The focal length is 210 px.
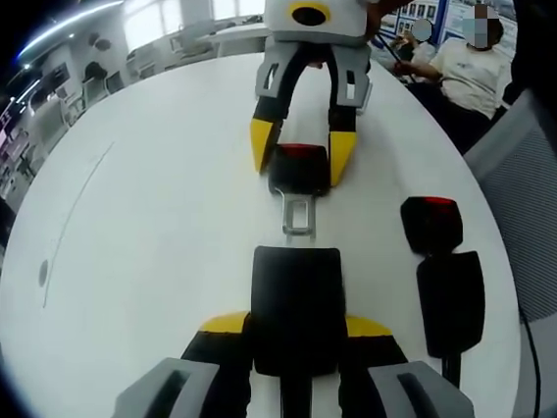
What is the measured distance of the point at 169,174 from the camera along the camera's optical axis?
0.21m

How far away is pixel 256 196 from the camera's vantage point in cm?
18.1

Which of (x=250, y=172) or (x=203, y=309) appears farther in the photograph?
(x=250, y=172)

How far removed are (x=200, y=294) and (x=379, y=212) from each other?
0.519 ft

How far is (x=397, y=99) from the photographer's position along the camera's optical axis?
303mm

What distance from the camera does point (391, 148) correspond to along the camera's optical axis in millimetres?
214

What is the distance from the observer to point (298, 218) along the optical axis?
164 mm

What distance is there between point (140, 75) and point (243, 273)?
495.2cm

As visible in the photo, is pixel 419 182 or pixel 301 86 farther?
pixel 301 86

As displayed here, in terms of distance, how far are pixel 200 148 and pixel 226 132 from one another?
38 mm

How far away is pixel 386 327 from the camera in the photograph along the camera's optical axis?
0.11 m

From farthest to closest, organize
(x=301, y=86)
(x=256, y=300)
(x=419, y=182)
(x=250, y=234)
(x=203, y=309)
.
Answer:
(x=301, y=86) > (x=419, y=182) > (x=250, y=234) > (x=203, y=309) > (x=256, y=300)

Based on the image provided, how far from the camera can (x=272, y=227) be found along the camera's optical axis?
0.534 feet

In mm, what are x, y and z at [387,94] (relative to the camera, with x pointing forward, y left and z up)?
(312, -202, 220)

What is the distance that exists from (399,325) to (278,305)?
8.9cm

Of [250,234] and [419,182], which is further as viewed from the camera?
[419,182]

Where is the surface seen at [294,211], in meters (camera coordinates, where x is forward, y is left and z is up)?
(0.167, -0.013, -0.002)

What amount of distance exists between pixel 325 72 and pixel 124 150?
16.41 inches

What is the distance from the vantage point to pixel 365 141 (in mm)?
221

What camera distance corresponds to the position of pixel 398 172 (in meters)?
0.19

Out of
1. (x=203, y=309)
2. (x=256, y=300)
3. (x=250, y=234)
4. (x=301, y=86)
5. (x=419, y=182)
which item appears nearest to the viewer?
(x=256, y=300)

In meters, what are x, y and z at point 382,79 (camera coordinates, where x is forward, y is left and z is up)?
(0.367, -0.233, 0.301)

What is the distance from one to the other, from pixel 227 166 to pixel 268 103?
0.08 m
